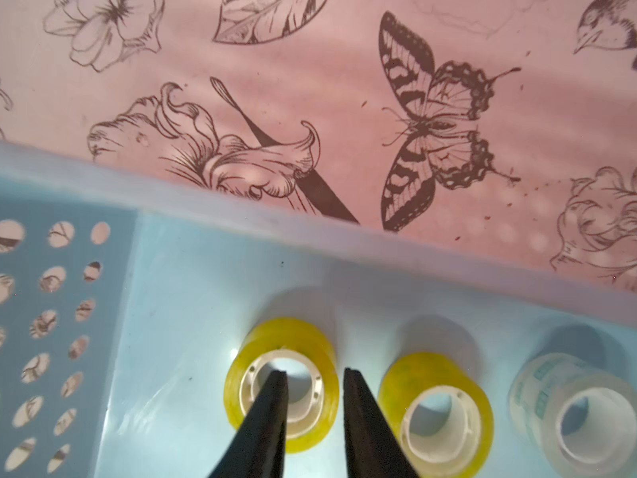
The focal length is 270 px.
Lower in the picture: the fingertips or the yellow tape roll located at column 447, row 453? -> the yellow tape roll located at column 447, row 453
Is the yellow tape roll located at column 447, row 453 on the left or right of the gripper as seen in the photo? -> right
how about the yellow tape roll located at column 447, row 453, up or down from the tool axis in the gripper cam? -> down
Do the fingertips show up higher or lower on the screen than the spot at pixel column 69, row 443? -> higher
